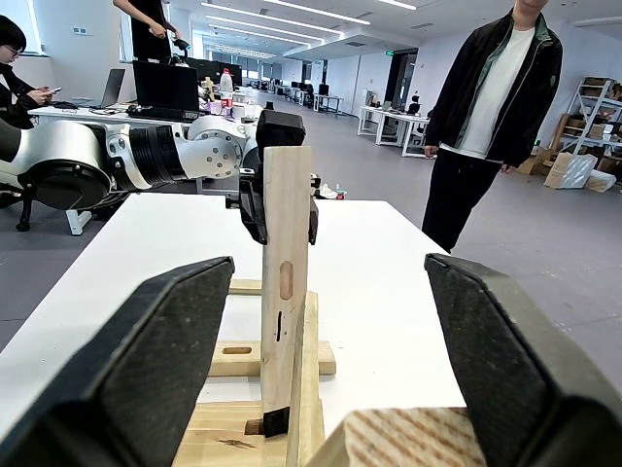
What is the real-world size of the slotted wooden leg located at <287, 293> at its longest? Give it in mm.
roughly 238 mm
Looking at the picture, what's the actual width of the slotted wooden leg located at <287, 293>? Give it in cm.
roughly 4 cm
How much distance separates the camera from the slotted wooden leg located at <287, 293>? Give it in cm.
roughly 25 cm
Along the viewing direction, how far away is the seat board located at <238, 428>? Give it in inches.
roughly 10 in
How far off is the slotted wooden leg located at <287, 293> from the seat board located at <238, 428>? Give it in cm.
roughly 12 cm
